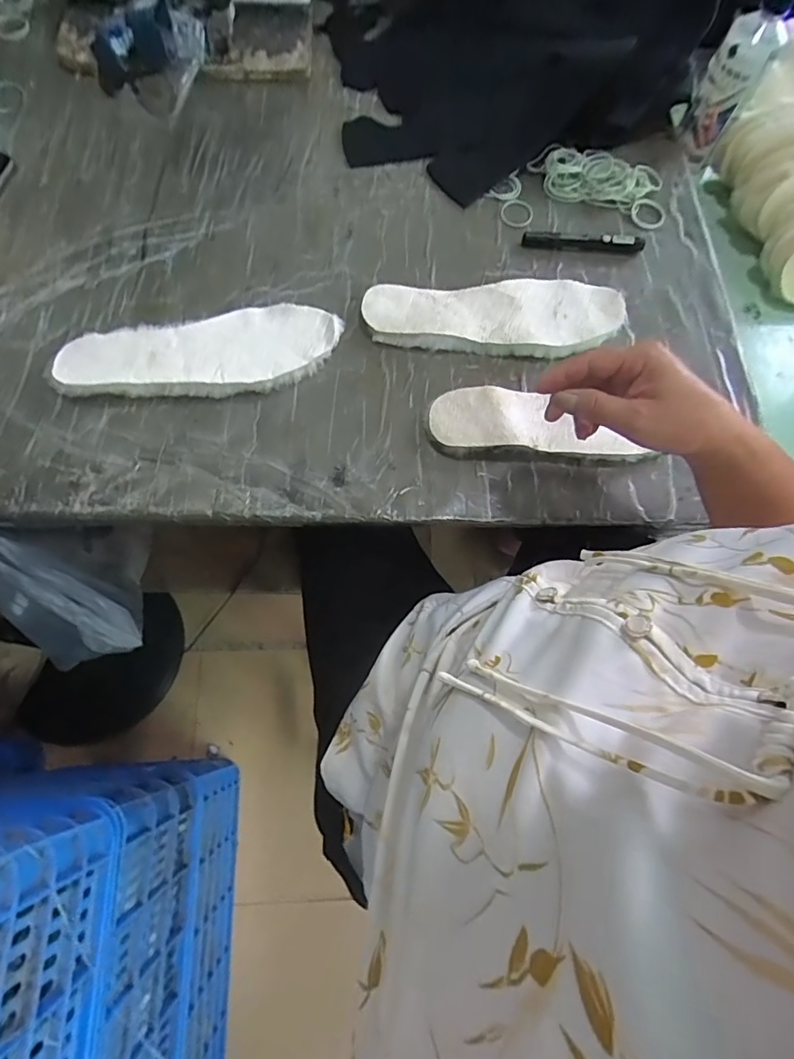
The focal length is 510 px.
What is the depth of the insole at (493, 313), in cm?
56.5
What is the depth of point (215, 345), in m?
0.519
